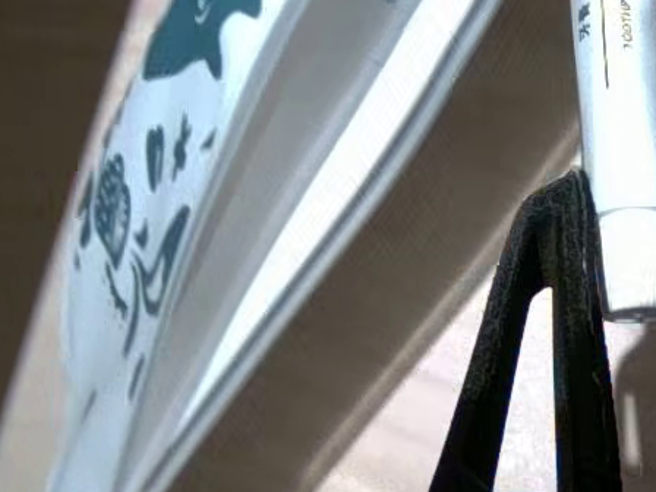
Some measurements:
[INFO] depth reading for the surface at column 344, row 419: 0.285 meters.
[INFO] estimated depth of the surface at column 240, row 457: 0.293 meters.
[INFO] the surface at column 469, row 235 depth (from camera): 0.285 meters.
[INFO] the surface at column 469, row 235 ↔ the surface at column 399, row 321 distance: 0.033 meters.
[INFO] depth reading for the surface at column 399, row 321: 0.286 meters.
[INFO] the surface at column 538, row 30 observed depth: 0.292 meters.
